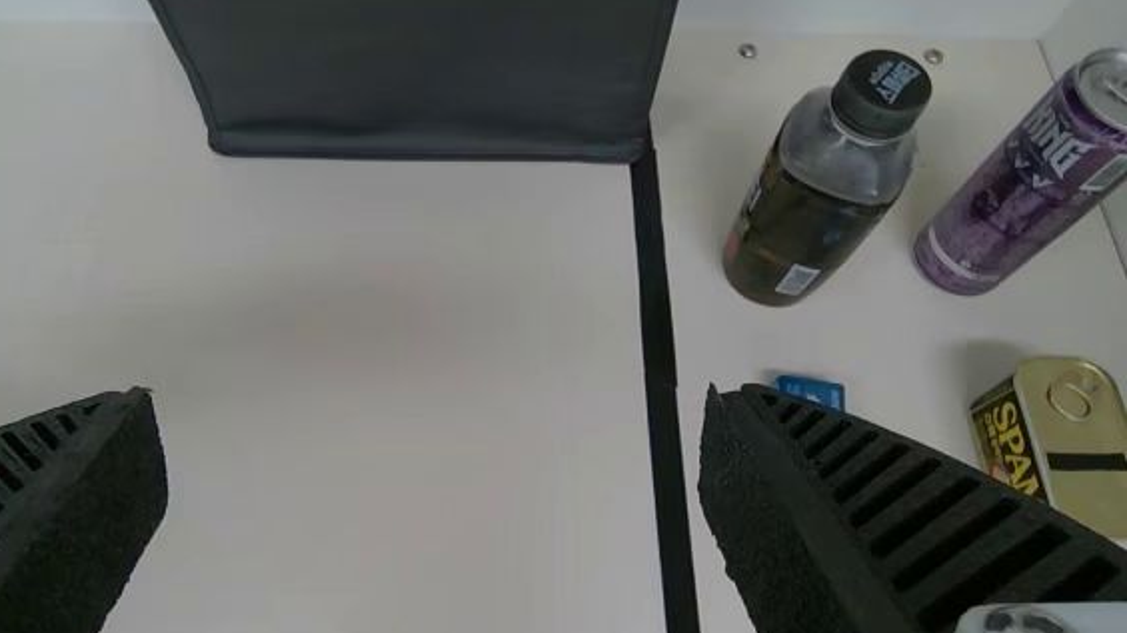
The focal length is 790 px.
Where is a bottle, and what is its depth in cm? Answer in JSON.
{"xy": [818, 180], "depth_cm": 39.0}
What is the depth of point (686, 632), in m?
0.414
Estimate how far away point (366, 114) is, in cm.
51.1
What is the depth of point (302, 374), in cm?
47.4
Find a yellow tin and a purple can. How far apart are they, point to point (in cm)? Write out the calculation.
Yellow tin: pixel (1056, 440), depth ≈ 41.7 cm
Purple can: pixel (1040, 168), depth ≈ 40.5 cm
Offset across the image ≈ 14.4 cm
Depth offset = 41.7 − 40.5 = 1.2 cm
Total distance = √(offset across the image² + depth offset²) = √(14.4² + 1.2²) = 14.4 cm
